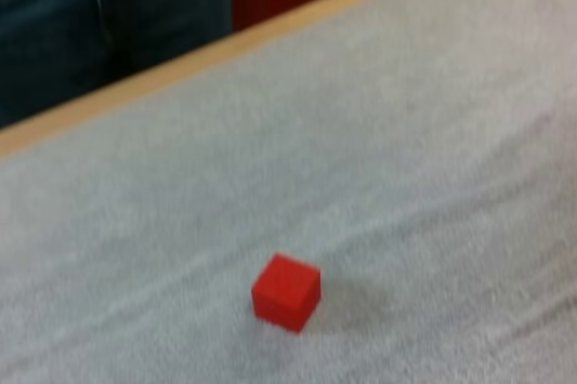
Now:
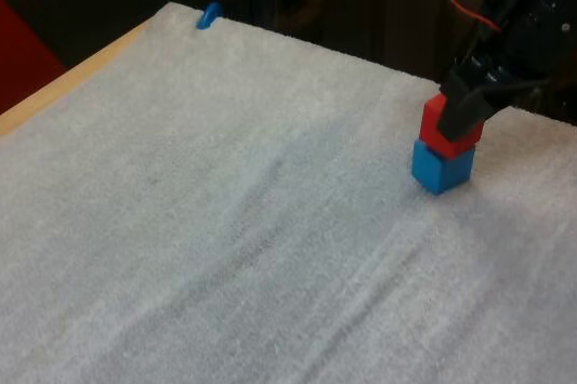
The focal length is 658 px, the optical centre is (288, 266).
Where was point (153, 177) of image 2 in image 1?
[412, 104]
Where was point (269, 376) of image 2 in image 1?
[478, 320]
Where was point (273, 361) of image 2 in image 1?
[486, 308]
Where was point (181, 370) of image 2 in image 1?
[394, 288]
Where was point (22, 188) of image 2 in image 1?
[291, 86]
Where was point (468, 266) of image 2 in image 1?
out of view
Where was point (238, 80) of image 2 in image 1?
[524, 26]
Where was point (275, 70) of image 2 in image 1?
[566, 24]
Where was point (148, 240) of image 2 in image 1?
[393, 161]
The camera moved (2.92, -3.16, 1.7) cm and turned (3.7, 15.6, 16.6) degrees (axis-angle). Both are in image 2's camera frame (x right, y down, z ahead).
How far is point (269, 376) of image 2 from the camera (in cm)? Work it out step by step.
Match in image 1: (478, 320)
Lens distortion: small
With the camera's turn undone = (478, 320) rotated by (-3.7, -15.6, -16.6) degrees = (310, 330)
Shift in y = 330 − 376 = -46 px
Pixels from centre = 330 − 266 = 64 px
Depth = (focal length × move down − pixels from centre × move ahead) ÷ shift = (658 × (-3.16) − 64 × 1.7) ÷ (-46) = (-2079.28 − 108.8) ÷ (-46) = -2188.08 ÷ (-46) = 47.6 cm
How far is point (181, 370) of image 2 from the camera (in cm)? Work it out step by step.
Match in image 1: (394, 288)
Lens distortion: small
With the camera's turn undone = (394, 288) rotated by (-3.7, -15.6, -16.6) degrees = (224, 325)
Shift in y = 325 − 370 = -45 px
Pixels from centre = 325 − 266 = 59 px
Depth = (focal length × move down − pixels from centre × move ahead) ÷ shift = (658 × (-3.16) − 59 × 1.7) ÷ (-45) = (-2079.28 − 100.3) ÷ (-45) = -2179.58 ÷ (-45) = 48.4 cm
